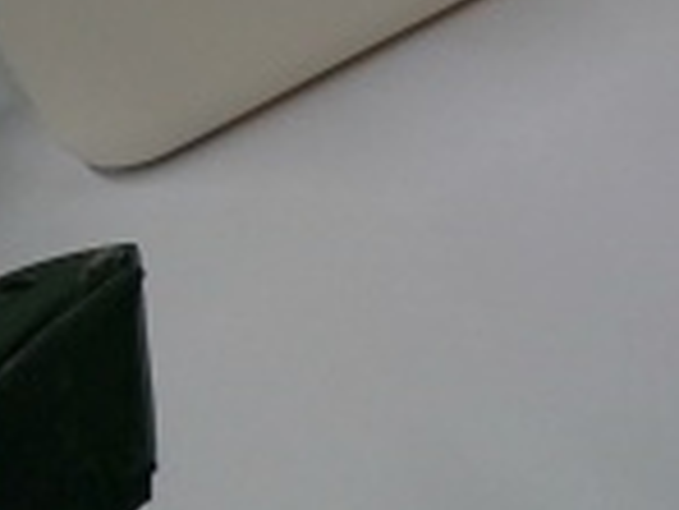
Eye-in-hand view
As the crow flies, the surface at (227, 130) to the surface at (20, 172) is 9cm.
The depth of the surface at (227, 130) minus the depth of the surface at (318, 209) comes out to 8cm.
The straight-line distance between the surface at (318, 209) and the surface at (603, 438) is 15cm.
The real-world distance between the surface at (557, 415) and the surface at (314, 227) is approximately 13cm.
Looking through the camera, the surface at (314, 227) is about 33cm away.
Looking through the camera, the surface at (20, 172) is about 45cm away.
